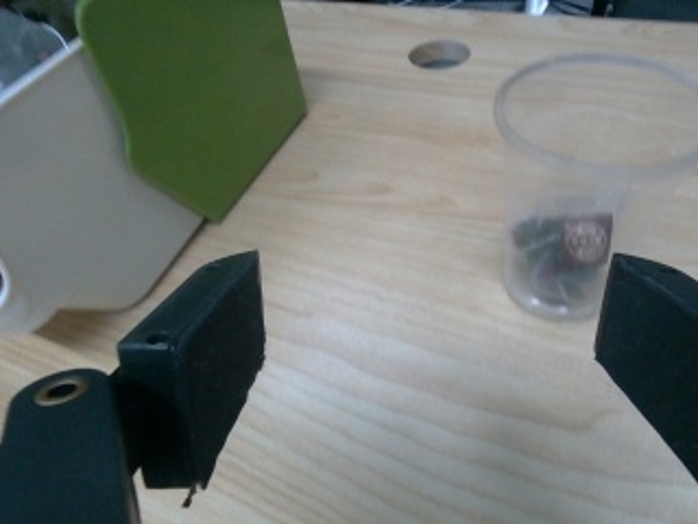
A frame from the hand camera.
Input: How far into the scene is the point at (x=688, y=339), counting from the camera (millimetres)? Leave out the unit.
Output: 71
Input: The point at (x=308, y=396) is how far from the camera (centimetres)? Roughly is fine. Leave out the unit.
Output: 20
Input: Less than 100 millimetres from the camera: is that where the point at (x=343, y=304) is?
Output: no
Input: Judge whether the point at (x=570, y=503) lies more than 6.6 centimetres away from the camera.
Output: yes
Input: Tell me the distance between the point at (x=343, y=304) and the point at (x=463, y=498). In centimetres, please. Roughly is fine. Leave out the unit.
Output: 10
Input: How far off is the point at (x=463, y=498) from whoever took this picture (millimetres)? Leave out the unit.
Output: 167
